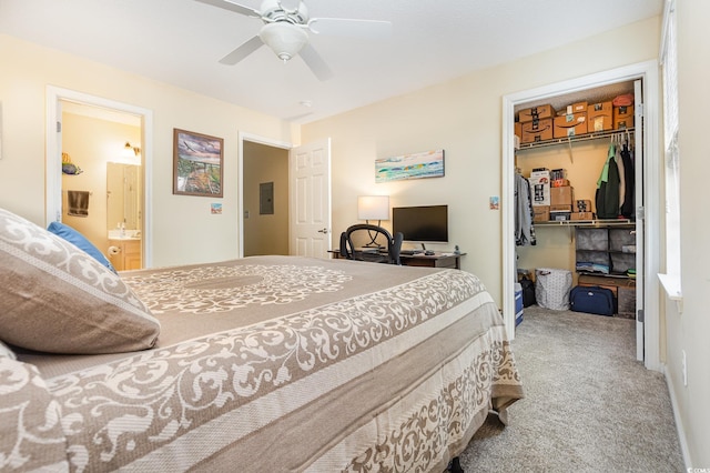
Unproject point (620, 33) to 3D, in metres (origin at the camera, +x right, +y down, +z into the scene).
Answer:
(2.04, -1.55, 2.54)

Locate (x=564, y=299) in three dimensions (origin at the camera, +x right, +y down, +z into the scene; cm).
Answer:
(261, 78, 413)

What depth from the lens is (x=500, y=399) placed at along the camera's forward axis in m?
1.61

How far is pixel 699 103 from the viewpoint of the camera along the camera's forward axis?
3.75ft

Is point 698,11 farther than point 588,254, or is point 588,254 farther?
point 588,254

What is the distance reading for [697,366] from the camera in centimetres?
120

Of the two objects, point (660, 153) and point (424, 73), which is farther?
point (424, 73)

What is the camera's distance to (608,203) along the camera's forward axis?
386 centimetres

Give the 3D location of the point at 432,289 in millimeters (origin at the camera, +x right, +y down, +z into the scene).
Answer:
(299, 204, 1287)

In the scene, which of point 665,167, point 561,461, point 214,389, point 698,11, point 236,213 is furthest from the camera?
point 236,213

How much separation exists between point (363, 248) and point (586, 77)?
2.60m

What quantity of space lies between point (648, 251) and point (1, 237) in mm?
3237

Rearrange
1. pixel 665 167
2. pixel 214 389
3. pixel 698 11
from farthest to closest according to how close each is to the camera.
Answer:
pixel 665 167
pixel 698 11
pixel 214 389

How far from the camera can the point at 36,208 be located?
281 centimetres

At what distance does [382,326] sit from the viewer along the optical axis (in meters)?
0.95

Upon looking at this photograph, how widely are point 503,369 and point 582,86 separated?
2444mm

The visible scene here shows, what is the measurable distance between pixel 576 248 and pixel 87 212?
6.39 metres

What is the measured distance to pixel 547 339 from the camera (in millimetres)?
2996

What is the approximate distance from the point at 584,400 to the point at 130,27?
13.1ft

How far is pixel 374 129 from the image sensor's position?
4.09 metres

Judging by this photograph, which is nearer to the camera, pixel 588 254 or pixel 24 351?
pixel 24 351

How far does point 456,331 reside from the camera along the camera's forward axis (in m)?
1.29

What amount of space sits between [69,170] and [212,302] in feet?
14.8
